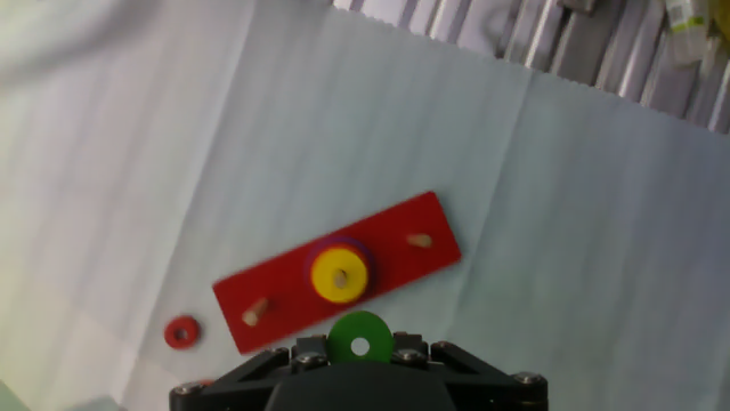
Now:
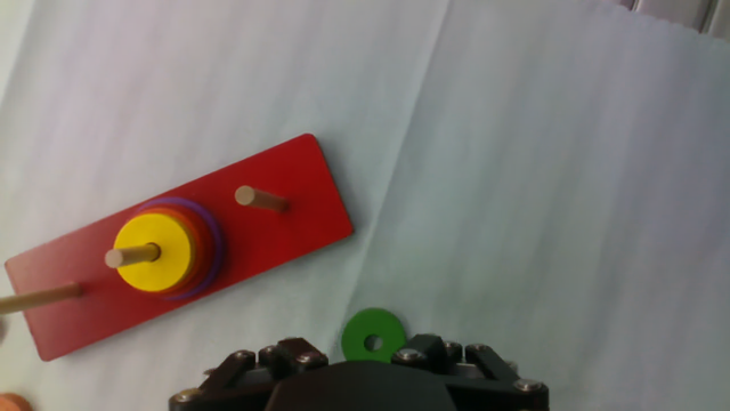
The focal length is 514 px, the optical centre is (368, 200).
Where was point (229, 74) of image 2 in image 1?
[370, 146]
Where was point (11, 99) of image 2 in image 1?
[208, 163]
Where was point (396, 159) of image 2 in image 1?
[487, 206]
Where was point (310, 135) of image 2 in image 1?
[432, 192]
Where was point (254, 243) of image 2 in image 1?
[394, 267]
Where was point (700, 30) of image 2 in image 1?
[686, 120]
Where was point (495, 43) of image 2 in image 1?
[553, 127]
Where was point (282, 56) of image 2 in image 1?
[407, 134]
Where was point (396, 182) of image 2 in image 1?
[487, 222]
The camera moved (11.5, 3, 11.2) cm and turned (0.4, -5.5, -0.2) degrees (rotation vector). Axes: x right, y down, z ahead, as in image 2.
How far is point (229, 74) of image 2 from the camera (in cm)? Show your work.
Same point in image 1: (370, 146)
Lens distortion: small
Without the rotation = (370, 146) rotated by (-0.4, 5.5, 0.2) degrees = (420, 149)
Shift in x = 420 - 229 = 191 px
Pixels from centre = 420 - 368 = 52 px
Depth = (focal length × move right - pixels from centre × move ahead) / shift = (514 × 11.5 - 52 × 11.2) / 191 = (5911 - 582.4) / 191 = 5328.6 / 191 = 27.9 cm
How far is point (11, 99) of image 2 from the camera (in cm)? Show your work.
Same point in image 1: (208, 163)
Lens distortion: small
Without the rotation = (208, 163) rotated by (-0.4, 5.5, 0.2) degrees = (261, 167)
Shift in x = 261 - 11 = 250 px
Pixels from centre = 261 - 368 = -107 px
Depth = (focal length × move right - pixels from centre × move ahead) / shift = (514 × 11.5 - (-107) × 11.2) / 250 = (5911 - (-1198.4)) / 250 = 7109.4 / 250 = 28.4 cm
